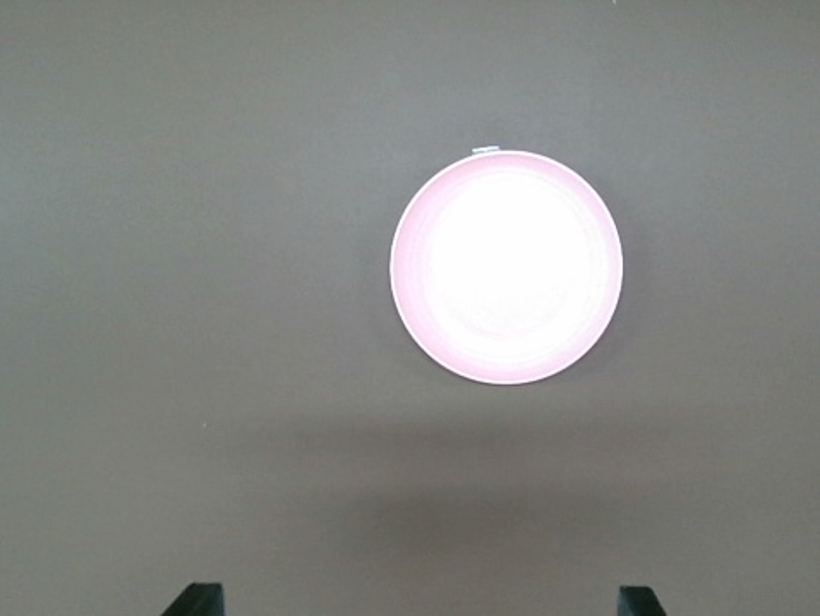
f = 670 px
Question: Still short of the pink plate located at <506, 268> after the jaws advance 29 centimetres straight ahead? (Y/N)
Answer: Y.

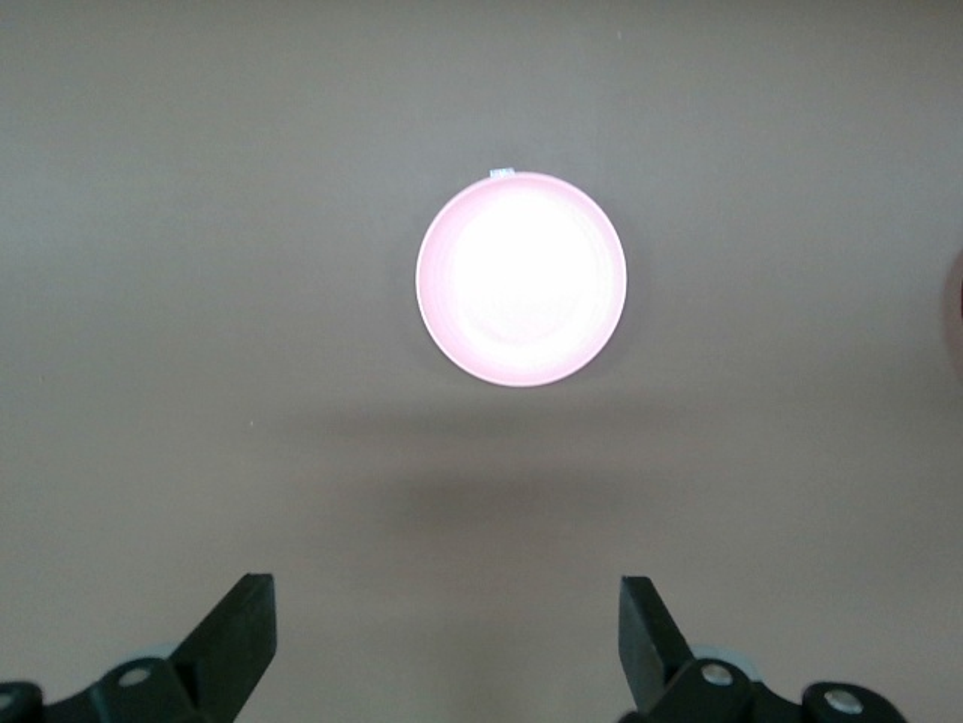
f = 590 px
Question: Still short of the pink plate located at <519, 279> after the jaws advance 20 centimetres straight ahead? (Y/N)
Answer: Y.

